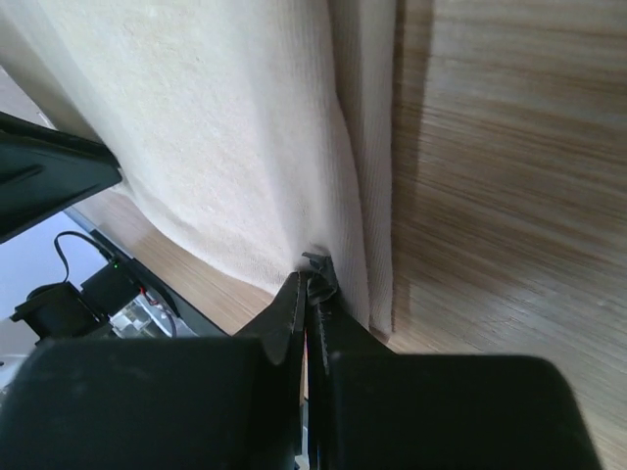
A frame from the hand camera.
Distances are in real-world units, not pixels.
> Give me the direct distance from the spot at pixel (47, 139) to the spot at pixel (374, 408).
23.4 cm
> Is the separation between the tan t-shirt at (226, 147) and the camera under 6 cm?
No
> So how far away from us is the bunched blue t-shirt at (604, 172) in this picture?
This photo doesn't show any bunched blue t-shirt.
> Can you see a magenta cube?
No
